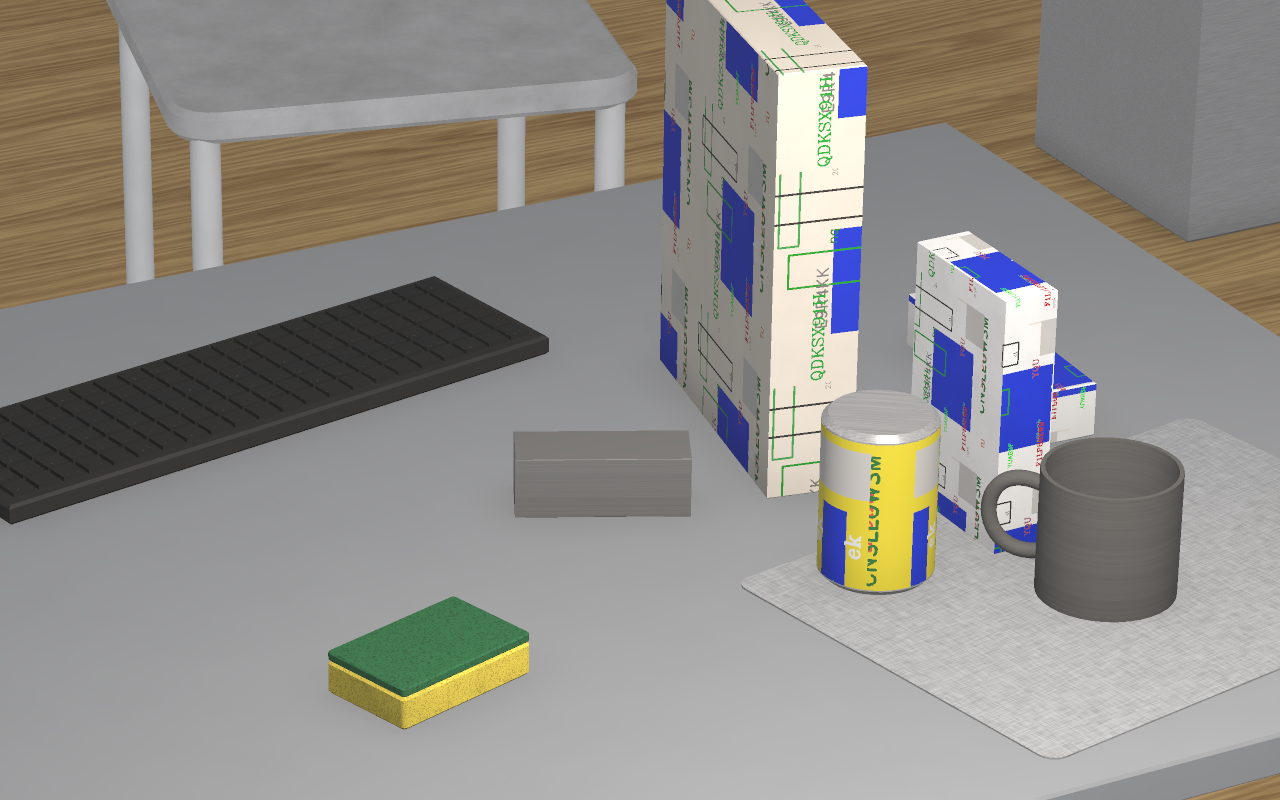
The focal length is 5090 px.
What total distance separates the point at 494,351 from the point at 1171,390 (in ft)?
1.505

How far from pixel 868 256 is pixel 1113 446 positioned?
1.639 feet

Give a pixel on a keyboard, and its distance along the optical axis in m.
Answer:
(248,392), 3.380 m

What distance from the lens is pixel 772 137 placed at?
3186 millimetres

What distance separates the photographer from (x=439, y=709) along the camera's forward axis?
301.4 cm

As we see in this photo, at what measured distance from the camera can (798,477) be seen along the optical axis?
3285 mm

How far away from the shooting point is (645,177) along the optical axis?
5661 millimetres

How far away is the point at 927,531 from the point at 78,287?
2.350 m

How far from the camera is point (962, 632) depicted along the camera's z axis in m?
3.119

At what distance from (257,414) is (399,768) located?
17.92 inches

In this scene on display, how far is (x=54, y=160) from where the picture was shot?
568.1cm

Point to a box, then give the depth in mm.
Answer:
(984, 376), 3182 mm

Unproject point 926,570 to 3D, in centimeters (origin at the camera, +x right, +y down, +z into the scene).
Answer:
(17.8, 10.6, 316.9)

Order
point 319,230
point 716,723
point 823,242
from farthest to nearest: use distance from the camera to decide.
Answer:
point 319,230, point 823,242, point 716,723

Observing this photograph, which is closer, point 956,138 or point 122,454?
point 122,454

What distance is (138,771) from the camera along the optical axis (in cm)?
295.1

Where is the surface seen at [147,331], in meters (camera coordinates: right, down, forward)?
(-0.339, -0.047, 3.507)

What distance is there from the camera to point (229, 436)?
3.327m

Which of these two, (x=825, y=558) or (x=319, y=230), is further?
(x=319, y=230)
